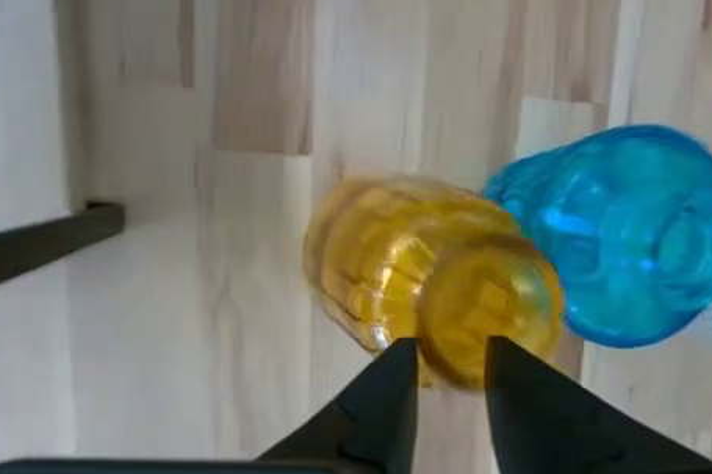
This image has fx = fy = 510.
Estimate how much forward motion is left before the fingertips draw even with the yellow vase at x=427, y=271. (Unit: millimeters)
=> 5 millimeters
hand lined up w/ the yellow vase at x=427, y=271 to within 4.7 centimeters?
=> yes
